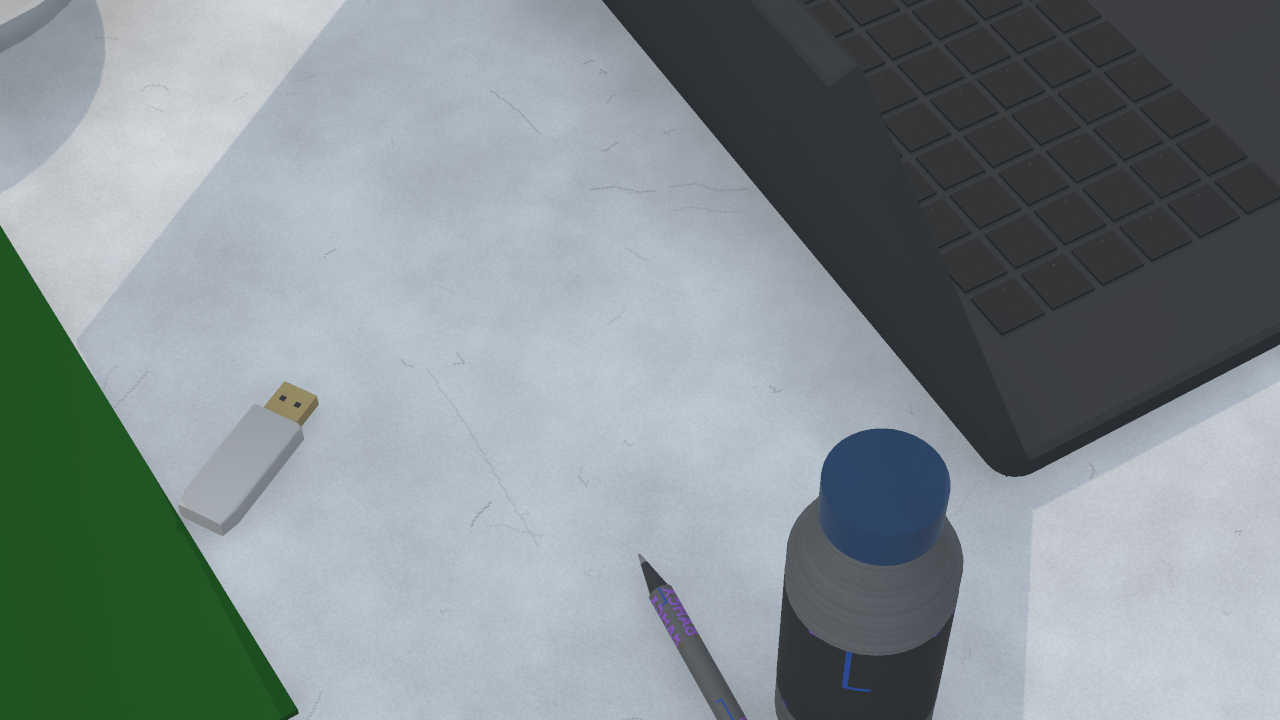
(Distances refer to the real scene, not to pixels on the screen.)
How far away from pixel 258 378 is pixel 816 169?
203 mm

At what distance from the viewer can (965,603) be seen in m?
0.586

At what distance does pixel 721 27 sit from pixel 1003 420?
14.3cm

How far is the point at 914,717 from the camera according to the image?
1.766ft

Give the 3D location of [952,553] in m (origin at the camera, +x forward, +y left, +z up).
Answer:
(0.500, -0.075, -0.046)

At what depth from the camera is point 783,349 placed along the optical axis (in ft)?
2.106

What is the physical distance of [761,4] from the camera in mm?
437

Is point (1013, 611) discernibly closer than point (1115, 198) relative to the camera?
Yes

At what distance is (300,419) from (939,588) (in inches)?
8.52

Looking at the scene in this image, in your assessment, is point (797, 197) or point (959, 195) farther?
point (959, 195)

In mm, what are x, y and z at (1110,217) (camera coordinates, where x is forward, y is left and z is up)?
(656, -148, 45)

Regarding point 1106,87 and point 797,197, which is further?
point 1106,87

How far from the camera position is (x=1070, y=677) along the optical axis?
1.875ft

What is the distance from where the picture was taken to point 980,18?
2.337 ft

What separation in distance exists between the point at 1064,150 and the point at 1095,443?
10.7 cm

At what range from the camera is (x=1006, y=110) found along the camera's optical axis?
2.250ft

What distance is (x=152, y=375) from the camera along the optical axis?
639mm
